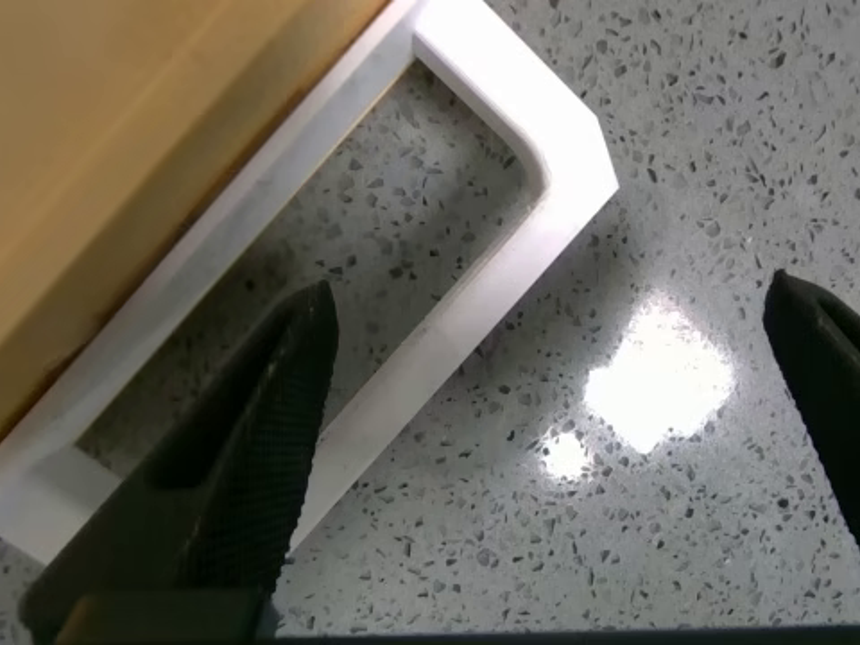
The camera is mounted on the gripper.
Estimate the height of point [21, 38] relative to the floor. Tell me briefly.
Its height is 73 millimeters.

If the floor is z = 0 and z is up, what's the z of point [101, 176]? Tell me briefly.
It's 77 millimeters up.

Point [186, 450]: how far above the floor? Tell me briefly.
Its height is 83 millimeters.

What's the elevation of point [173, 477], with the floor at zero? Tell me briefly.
Its height is 86 millimeters.

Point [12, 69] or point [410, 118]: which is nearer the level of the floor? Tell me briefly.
It's point [410, 118].

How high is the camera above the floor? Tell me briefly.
It's 164 millimeters up.

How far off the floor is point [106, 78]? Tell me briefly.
It's 74 millimeters up.

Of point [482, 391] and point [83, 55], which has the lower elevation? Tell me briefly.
It's point [482, 391].

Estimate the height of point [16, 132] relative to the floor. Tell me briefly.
It's 74 millimeters up.

